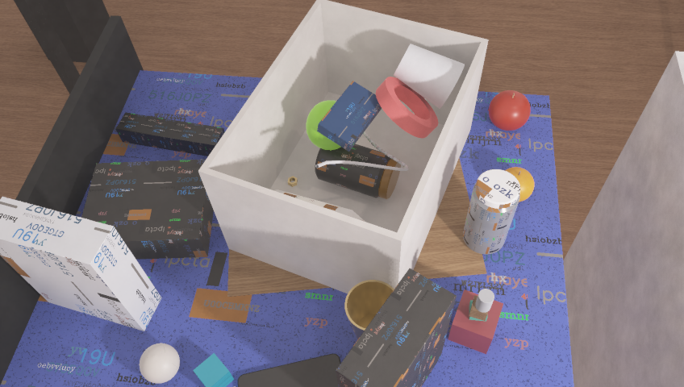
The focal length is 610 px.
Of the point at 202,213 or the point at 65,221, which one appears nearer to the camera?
the point at 65,221

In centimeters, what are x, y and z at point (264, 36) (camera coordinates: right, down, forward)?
(-31.2, -63.6, 247.1)

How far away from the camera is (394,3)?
2554 millimetres

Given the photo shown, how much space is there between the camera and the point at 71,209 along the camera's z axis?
106.6 cm

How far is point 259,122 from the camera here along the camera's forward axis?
96.2 cm

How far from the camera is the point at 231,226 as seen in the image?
3.113 ft

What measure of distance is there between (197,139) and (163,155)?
84mm

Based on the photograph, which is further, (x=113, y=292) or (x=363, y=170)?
(x=363, y=170)

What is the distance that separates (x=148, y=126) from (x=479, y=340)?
2.311 feet

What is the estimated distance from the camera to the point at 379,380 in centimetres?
67.9

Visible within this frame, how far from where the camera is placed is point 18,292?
936 millimetres

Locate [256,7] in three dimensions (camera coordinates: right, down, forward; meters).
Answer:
(-0.360, -0.786, 2.578)

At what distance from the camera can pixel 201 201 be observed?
3.318 ft

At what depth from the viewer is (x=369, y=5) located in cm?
255.5

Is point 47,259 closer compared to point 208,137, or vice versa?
point 47,259

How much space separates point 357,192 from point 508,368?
1.262 feet

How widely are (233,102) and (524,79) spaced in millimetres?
1406
